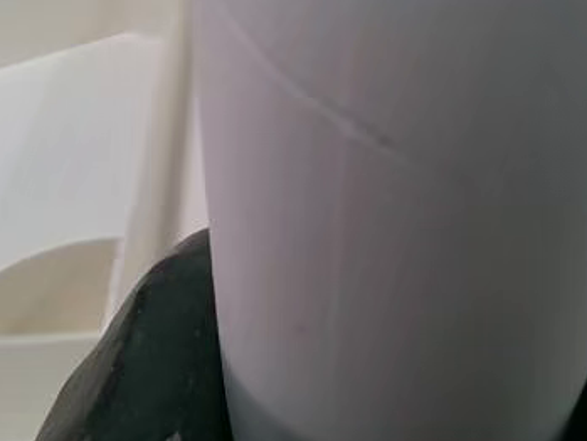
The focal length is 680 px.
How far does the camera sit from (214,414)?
0.203 ft

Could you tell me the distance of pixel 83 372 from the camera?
0.213ft

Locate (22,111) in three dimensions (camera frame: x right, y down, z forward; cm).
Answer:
(-9.8, -3.9, 24.6)

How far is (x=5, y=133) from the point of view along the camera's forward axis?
0.763ft

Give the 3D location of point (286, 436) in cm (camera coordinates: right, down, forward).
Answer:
(-0.1, 1.9, 6.0)

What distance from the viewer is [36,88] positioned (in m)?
0.261

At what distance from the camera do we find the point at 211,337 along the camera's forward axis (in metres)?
0.064

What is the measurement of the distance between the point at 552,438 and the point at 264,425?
0.084 feet

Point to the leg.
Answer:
(446, 113)

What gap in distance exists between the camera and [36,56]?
0.283 meters

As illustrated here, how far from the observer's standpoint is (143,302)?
0.222 feet

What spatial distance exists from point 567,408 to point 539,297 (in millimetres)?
15

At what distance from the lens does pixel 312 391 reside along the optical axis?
0.056m

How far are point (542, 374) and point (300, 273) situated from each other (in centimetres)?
2.2
